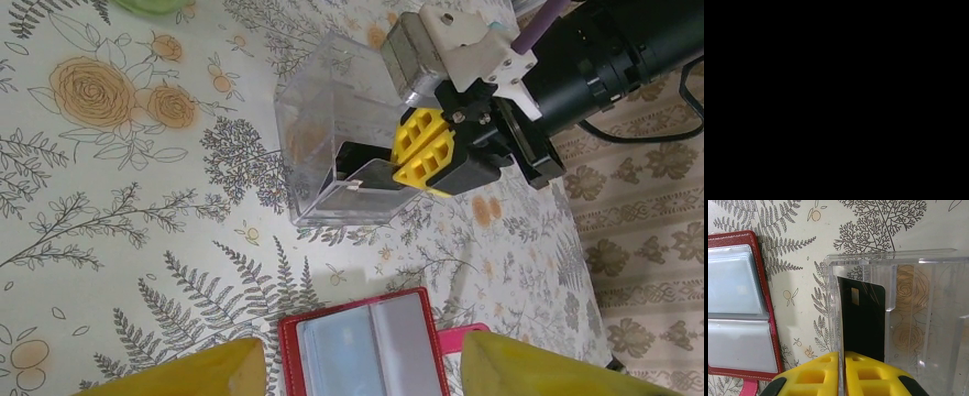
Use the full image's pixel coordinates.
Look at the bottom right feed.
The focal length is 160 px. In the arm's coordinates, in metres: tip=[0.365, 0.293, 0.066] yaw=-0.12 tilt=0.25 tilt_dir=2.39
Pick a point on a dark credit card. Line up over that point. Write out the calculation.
Dark credit card: at (865, 318)
Where the gripper would land: (845, 347)
Offset right in the image ≈ 0.012 m
Offset up in the image ≈ 0.023 m
Image right, in the arm's axes = (cos(yaw), sin(yaw)) = (cos(-0.12), sin(-0.12)) = (0.993, -0.120)
Image up, in the arm's axes = (-sin(yaw), cos(yaw)) = (0.120, 0.993)
Move = offset right * image right + offset up * image up = 0.012 * (0.993, -0.120) + 0.023 * (0.120, 0.993) = (0.015, 0.021) m
Goal = tip + move = (0.365, 0.293) + (0.015, 0.021) = (0.380, 0.314) m
Distance to move = sqrt(0.015^2 + 0.021^2) = 0.026 m
Already lined up (within 0.02 m)? 0.026 >= 0.02, so no
